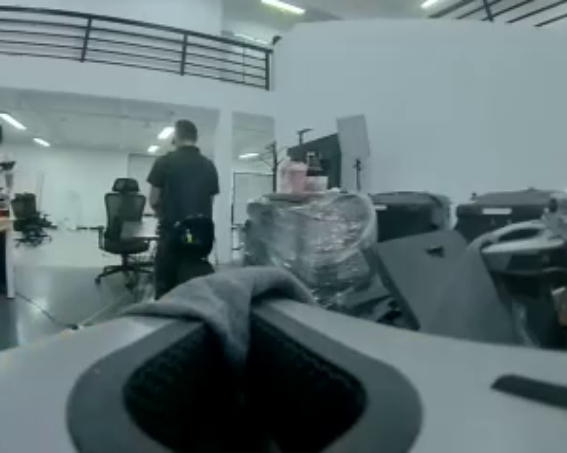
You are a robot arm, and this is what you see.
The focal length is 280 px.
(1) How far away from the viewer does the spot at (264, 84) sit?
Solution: It's roughly 454.9 cm from the lens.
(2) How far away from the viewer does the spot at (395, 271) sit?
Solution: It's roughly 85.8 cm from the lens.
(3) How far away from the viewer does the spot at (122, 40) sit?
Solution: It's roughly 315.8 cm from the lens.
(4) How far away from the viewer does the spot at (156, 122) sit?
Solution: It's roughly 447.2 cm from the lens.
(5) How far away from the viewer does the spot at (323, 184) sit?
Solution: It's roughly 152.0 cm from the lens.
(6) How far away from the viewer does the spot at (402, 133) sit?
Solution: It's roughly 254.8 cm from the lens.
